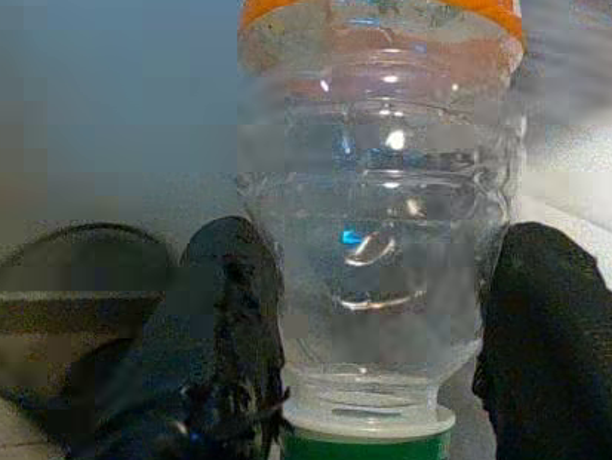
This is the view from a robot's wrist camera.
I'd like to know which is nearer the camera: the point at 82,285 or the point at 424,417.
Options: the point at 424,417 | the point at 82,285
the point at 424,417
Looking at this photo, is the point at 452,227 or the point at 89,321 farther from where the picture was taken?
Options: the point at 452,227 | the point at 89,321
the point at 89,321
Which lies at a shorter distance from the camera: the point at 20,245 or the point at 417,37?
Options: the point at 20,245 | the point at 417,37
the point at 417,37
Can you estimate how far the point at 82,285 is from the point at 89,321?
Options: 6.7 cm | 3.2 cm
6.7 cm
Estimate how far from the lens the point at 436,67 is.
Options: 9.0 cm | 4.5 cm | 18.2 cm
9.0 cm
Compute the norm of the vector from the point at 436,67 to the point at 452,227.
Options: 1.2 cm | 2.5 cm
2.5 cm
